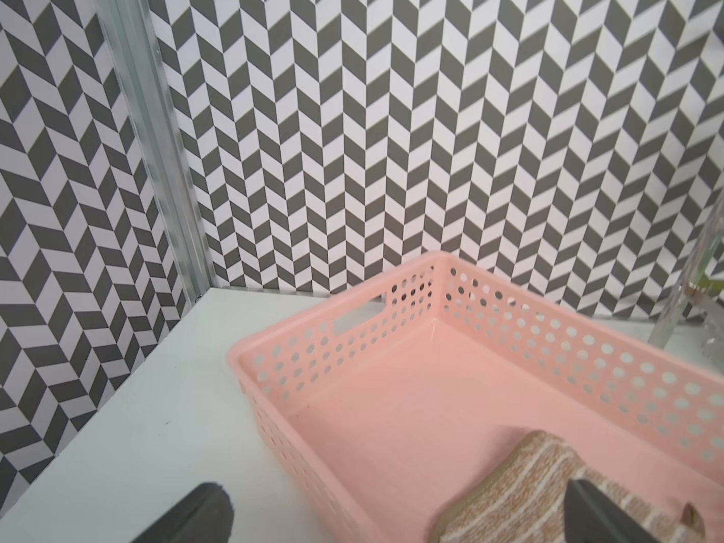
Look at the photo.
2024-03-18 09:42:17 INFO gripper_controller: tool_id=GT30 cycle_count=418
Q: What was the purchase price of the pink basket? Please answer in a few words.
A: The photo cannot show that.
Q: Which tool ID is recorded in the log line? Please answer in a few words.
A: GT30
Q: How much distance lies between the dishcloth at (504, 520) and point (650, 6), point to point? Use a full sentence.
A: Point (650, 6) lies at a distance from the dishcloth at (504, 520) of about 42.9 centimetres.
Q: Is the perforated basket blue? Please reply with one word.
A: No
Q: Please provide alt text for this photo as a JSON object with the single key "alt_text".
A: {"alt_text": "A pink perforated basket holding a brown and white striped cloth, on a pale surface in front of walls with a dark and white geometric pattern."}
